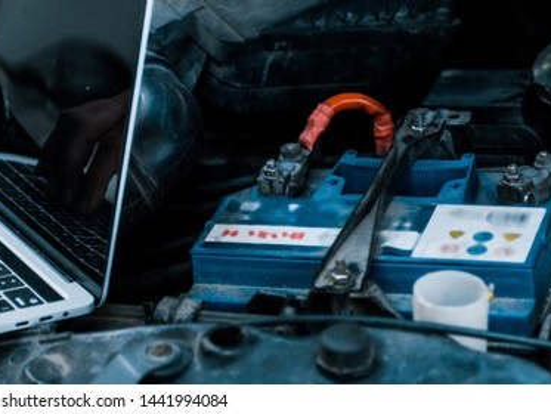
distance between the white plastic tube near 452,303 and the car battery near 405,238: 4 inches
the car battery near 405,238 depth (from camera): 44 inches
distance from camera to the white plastic tube near 452,303: 40 inches
